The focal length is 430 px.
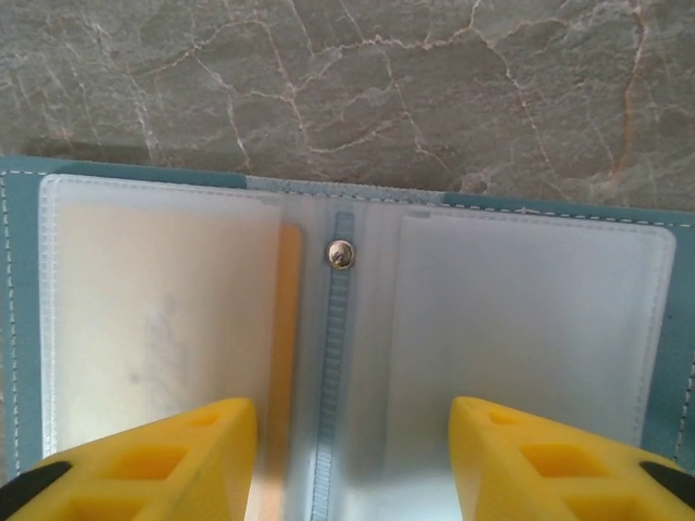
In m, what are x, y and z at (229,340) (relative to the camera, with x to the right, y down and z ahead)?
(-0.026, 0.018, 0.091)

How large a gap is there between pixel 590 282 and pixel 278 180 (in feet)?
0.224

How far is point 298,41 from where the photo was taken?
0.091 meters

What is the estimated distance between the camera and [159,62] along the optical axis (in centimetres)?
9.5

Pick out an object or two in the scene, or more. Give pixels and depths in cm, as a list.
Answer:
- card holder (543, 206): 9.0 cm

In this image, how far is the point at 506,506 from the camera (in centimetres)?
6.2

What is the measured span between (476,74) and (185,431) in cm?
8.9

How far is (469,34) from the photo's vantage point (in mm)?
88

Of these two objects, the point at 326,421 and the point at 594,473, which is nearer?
the point at 594,473

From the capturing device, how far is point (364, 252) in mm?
87

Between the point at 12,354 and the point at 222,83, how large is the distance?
0.267 feet

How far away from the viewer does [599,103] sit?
8.7 cm

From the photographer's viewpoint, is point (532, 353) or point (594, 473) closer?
point (594, 473)

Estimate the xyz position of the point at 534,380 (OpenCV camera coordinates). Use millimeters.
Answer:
(38, 25, 87)

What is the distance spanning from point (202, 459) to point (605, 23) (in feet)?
0.359

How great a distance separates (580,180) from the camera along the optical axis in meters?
0.090

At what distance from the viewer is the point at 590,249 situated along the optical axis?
0.083 metres
